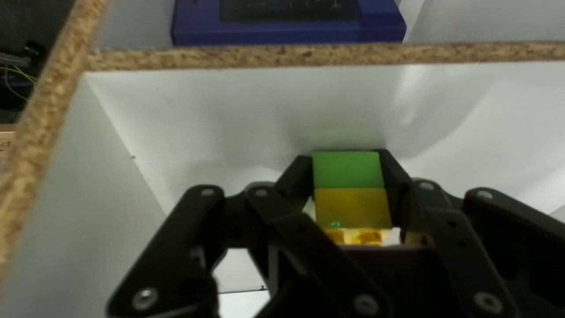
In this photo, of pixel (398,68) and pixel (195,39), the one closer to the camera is pixel (398,68).
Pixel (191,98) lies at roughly 12.9 cm from the camera.
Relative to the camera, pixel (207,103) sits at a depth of 13.1 cm.
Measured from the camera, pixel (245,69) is 12.1 cm away.
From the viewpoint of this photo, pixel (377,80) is 12.8 cm away.
